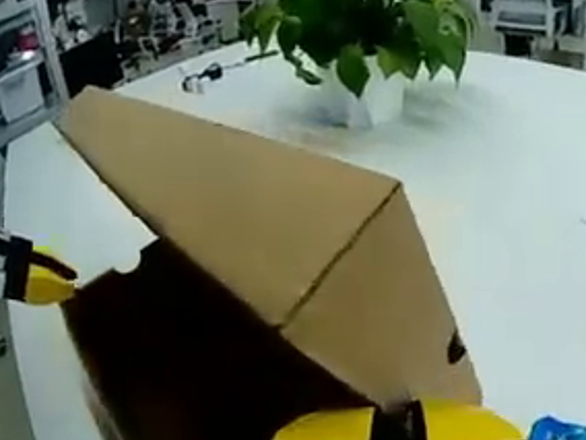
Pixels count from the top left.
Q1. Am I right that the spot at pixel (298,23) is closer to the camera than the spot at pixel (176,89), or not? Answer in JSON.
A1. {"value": true}

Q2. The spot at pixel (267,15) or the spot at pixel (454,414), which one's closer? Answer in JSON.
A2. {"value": "spot at pixel (454,414)"}

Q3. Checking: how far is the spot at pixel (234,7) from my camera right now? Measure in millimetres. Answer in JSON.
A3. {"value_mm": 5408}

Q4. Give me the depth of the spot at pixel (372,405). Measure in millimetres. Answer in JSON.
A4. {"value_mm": 103}

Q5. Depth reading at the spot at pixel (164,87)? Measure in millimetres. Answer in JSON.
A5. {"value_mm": 1315}

